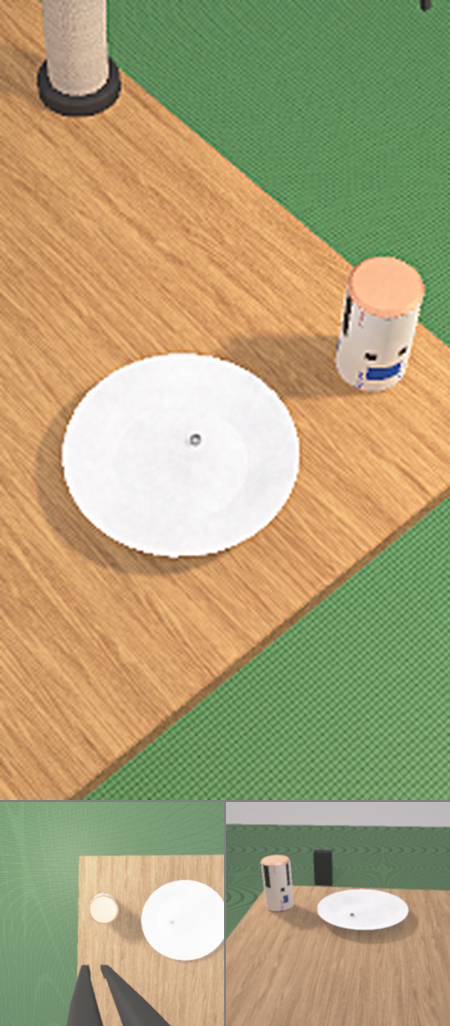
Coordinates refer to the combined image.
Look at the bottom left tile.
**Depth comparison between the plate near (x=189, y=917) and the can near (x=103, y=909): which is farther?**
plate

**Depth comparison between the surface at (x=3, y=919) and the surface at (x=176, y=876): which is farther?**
surface at (x=3, y=919)

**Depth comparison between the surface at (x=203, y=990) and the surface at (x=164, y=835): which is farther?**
surface at (x=164, y=835)

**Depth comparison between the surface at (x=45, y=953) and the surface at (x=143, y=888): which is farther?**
surface at (x=45, y=953)

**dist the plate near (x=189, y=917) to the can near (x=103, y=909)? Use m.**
0.255

